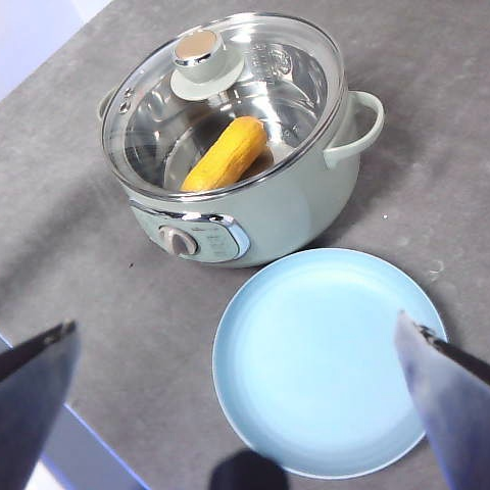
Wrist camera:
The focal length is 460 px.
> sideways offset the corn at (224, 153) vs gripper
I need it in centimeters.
Left 1.7 cm
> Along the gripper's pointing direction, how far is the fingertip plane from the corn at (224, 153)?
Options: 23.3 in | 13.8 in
13.8 in
